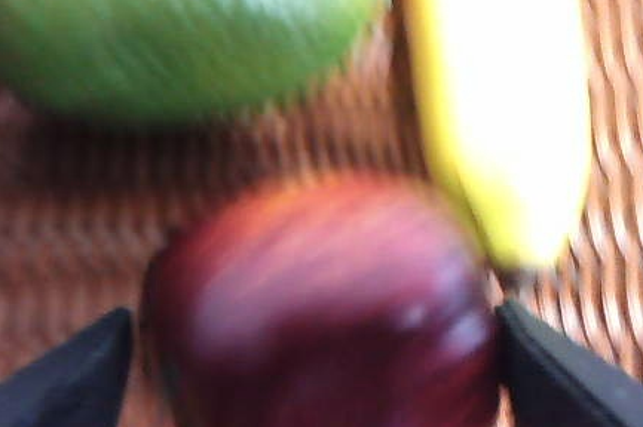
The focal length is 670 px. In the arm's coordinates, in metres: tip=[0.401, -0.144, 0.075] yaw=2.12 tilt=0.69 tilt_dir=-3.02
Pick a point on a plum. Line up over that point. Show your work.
Plum: pixel (321, 355)
Where the gripper would land: (322, 324)
Gap right in the picture: about -0.008 m
Gap up in the picture: about -0.005 m
Picture right, in the arm's axes = (cos(yaw), sin(yaw)) = (cos(2.12), sin(2.12)) = (-0.522, 0.853)
Picture up, in the arm's axes = (-sin(yaw), cos(yaw)) = (-0.853, -0.522)
Move = gap right * picture right + gap up * picture up = -0.008 * (-0.522, 0.853) + (-0.005) * (-0.853, -0.522) = (0.008, -0.004) m
Goal = tip + move = (0.401, -0.144) + (0.008, -0.004) = (0.409, -0.148) m
Length of the move = sqrt(0.008^2 + (-0.004)^2) = 0.009 m
Lined up before the move (within 0.02 m)? 0.009 < 0.02, so yes
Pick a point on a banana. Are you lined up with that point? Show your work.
Banana: pixel (490, 30)
Where the gripper would land: (322, 324)
Gap right in the picture: about 0.039 m
Gap up in the picture: about 0.063 m
Picture right, in the arm's axes = (cos(yaw), sin(yaw)) = (cos(2.12), sin(2.12)) = (-0.522, 0.853)
Picture up, in the arm's axes = (-sin(yaw), cos(yaw)) = (-0.853, -0.522)
Move = gap right * picture right + gap up * picture up = 0.039 * (-0.522, 0.853) + 0.063 * (-0.853, -0.522) = (-0.074, 0.000) m
Goal = tip + move = (0.401, -0.144) + (-0.074, 0.000) = (0.327, -0.144) m
Length of the move = sqrt((-0.074)^2 + 0.000^2) = 0.074 m
Lined up (within 0.02 m)? 0.074 >= 0.02, so no
